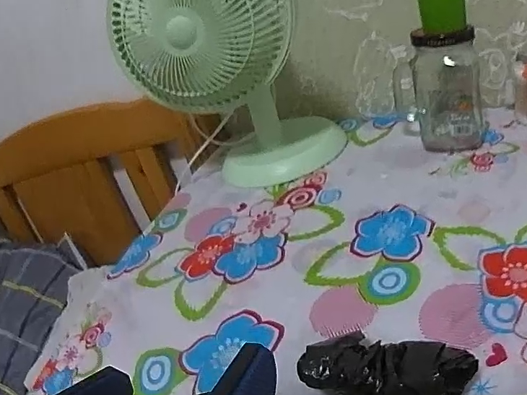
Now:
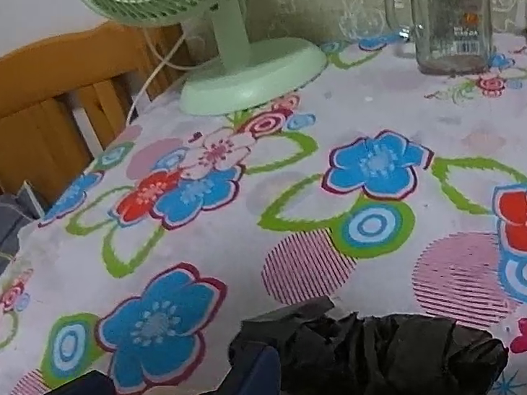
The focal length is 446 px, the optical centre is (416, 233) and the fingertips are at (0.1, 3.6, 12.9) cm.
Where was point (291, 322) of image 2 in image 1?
[338, 346]
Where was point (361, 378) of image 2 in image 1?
[383, 381]
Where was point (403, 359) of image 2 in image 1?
[410, 368]
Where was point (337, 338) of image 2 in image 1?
[368, 356]
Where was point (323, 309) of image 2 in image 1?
[357, 339]
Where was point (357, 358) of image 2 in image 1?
[381, 369]
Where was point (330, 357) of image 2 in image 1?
[363, 368]
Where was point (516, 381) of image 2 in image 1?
[489, 384]
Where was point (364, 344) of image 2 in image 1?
[385, 359]
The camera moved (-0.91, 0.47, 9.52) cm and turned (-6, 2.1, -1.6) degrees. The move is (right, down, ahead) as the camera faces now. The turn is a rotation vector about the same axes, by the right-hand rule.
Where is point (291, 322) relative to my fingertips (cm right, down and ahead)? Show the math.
Same point in image 1: (338, 346)
Lens distortion: too large to triangulate
Depth by eye ≈ 16.0 cm
Right of the camera ≈ -4.7 cm
Down from the camera ≈ 3.3 cm
Offset = (right, down, depth) - fingertips = (-4.7, 3.3, 16.0) - (0.1, 3.6, 12.9) = (-4.8, -0.3, 3.1) cm
If I closed now, would that point be between the fingertips? no
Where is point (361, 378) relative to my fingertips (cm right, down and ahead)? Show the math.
Same point in image 1: (383, 381)
Lens distortion: small
Corrected for the turn = (383, 381) rotated by (6, -2.1, 1.6) degrees = (364, 330)
Disparity in y = 330 - 378 = -48 px
Pixels from centre = 330 - 233 = 97 px
Depth = (focal length × move down - pixels from centre × move ahead) / disparity = (446 × 0.47 - 97 × 9.52) / (-48) = (209.62 - 923.44) / (-48) = -713.82 / (-48) = 14.9 cm
Right of the camera ≈ -1.9 cm
Down from the camera ≈ 5.1 cm
Offset = (right, down, depth) - fingertips = (-1.9, 5.1, 14.9) - (0.1, 3.6, 12.9) = (-2.0, 1.5, 2.0) cm
If I closed now, would that point be between the fingertips? no
